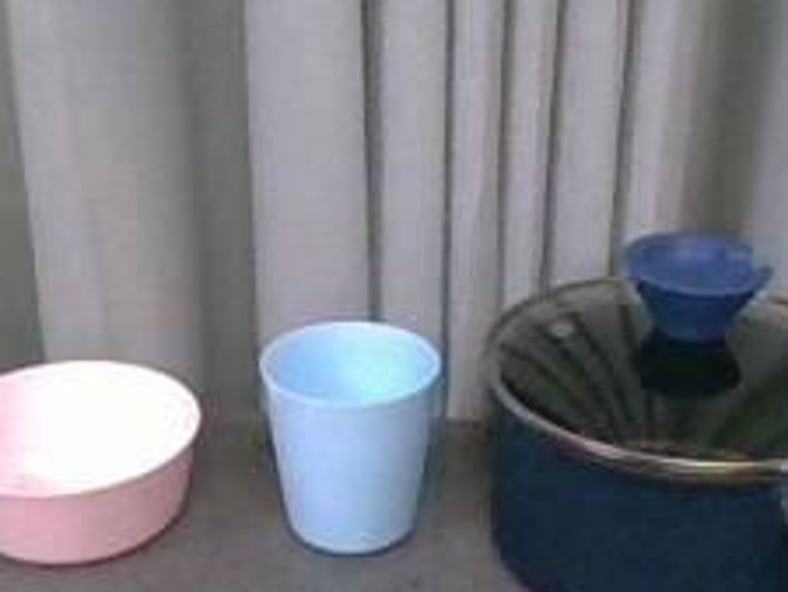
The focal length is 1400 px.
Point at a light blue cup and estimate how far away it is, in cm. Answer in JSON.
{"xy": [351, 478], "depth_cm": 57.4}
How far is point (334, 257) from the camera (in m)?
0.64
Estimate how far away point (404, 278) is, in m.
0.65
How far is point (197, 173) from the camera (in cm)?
66.5
